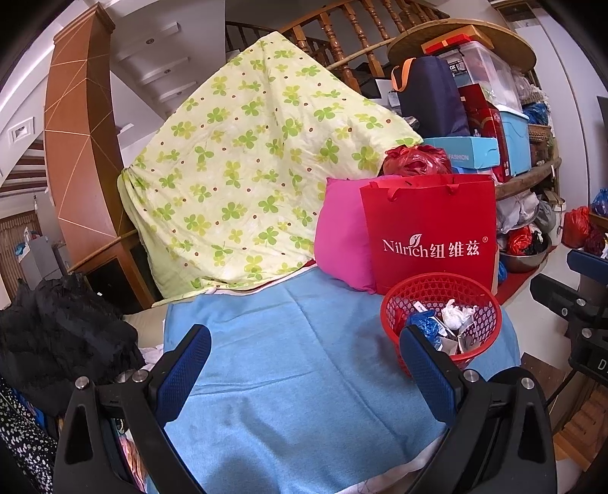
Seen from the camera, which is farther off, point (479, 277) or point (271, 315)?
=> Point (271, 315)
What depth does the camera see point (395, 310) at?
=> Approx. 17.8 inches
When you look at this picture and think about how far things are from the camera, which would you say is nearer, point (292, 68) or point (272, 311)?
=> Point (272, 311)
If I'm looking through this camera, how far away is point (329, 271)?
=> Approx. 33.5 inches
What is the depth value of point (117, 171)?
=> Approx. 37.2 inches
